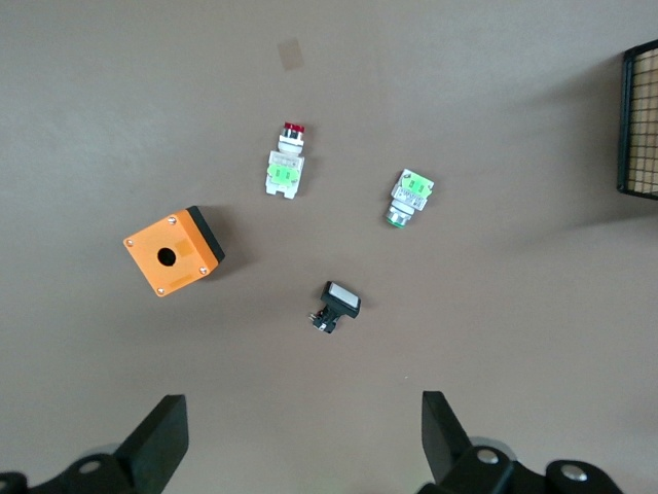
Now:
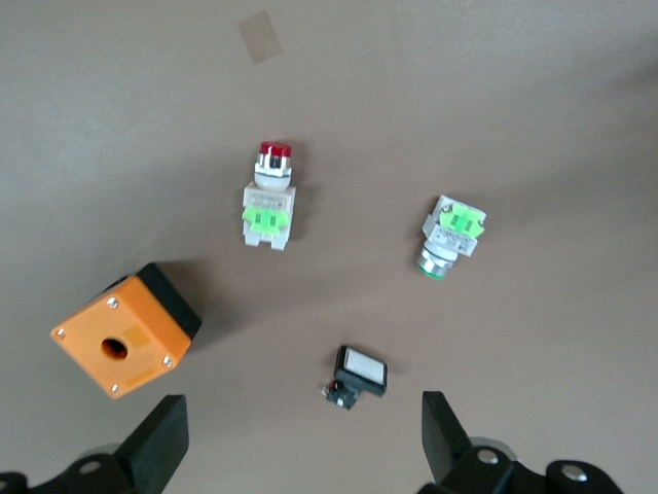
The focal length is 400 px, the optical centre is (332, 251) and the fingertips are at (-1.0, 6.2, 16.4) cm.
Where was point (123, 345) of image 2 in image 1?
[174, 254]
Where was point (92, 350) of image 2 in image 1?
[150, 257]
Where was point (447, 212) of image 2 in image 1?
[407, 178]
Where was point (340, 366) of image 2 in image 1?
[326, 292]
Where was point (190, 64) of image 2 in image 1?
[242, 68]
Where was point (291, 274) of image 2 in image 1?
[296, 220]
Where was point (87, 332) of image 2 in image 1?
[149, 243]
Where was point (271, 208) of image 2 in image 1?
[288, 166]
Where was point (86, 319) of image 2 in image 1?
[150, 232]
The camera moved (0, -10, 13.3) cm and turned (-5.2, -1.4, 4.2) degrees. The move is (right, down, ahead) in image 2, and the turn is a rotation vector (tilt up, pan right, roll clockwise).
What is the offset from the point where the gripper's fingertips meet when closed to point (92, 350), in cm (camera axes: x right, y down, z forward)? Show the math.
In image 1: (150, 257)
Lens distortion: small
Without the rotation = (150, 257) rotated by (5.2, 1.4, -4.2) degrees = (161, 234)
Disparity in y = 234 − 350 = -116 px
Pixels from centre = 234 − 251 = -17 px
Depth = (focal length × move down − pixels from centre × move ahead) ÷ disparity = (400 × (-10) − (-17) × 13.3) ÷ (-116) = (-4000 − (-226.1)) ÷ (-116) = -3773.9 ÷ (-116) = 32.5 cm
Right of the camera ≈ -19.8 cm
Down from the camera ≈ 8.1 cm
Offset = (right, down, depth) − fingertips = (-19.8, 8.1, 32.5) − (-1.0, 6.2, 16.4) = (-18.8, 1.9, 16.1) cm
If I closed now, would that point be between the fingertips? no
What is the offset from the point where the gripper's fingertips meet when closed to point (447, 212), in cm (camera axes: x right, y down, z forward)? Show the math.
In image 1: (407, 178)
Lens distortion: small
Without the rotation = (407, 178) rotated by (5.2, 1.4, -4.2) degrees = (412, 133)
Disparity in y = 133 − 212 = -79 px
Pixels from centre = 133 − 251 = -118 px
Depth = (focal length × move down − pixels from centre × move ahead) ÷ disparity = (400 × (-10) − (-118) × 13.3) ÷ (-79) = (-4000 − (-1569.4)) ÷ (-79) = -2430.6 ÷ (-79) = 30.8 cm
Right of the camera = (x − centre x) × depth ÷ focal length = (447 − 332) × 30.8 ÷ 400 = 8.9 cm
Down from the camera = (y − centre y) × depth ÷ focal length = (212 − 251) × 30.8 ÷ 400 = -3.0 cm
Offset = (right, down, depth) − fingertips = (8.9, -3.0, 30.8) − (-1.0, 6.2, 16.4) = (9.9, -9.2, 14.4) cm
If I closed now, would that point be between the fingertips? no
